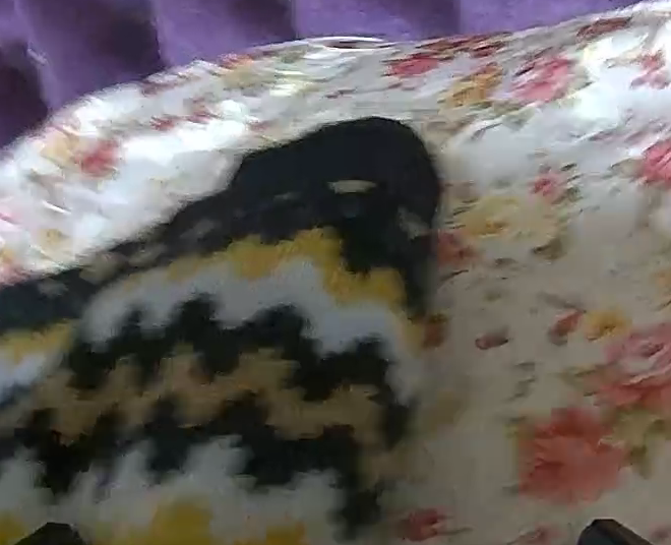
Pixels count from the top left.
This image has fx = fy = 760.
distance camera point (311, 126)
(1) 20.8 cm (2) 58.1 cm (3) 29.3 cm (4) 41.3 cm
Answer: 3
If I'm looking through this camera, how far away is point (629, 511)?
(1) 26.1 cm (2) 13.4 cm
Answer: 2
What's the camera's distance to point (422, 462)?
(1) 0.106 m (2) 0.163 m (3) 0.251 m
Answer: 2
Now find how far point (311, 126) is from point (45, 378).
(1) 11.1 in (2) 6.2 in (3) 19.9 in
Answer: 2
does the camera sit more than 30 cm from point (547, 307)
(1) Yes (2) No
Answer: 2
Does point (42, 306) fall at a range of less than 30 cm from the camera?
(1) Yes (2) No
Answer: 1
